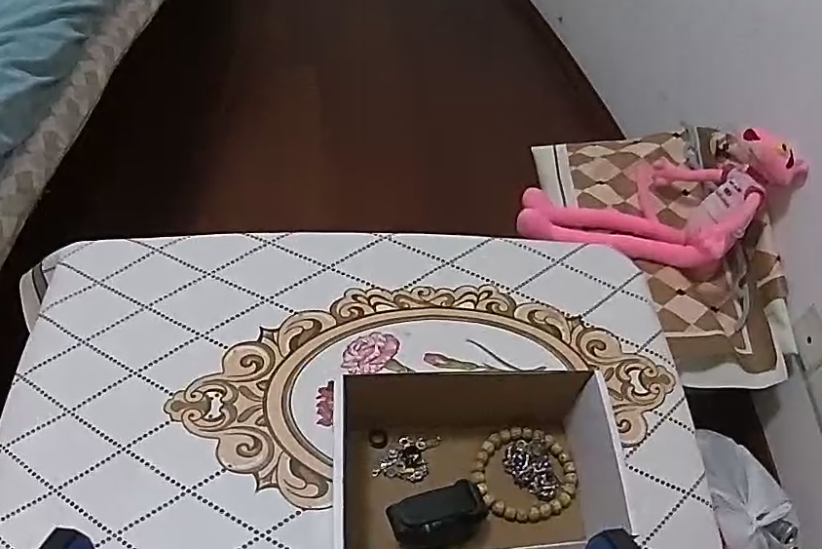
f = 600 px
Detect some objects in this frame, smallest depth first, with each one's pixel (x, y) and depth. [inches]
- beaded bracelet: [540, 464]; 16.1 in
- silver chain: [530, 462]; 16.2 in
- pink panther plush toy: [752, 162]; 27.7 in

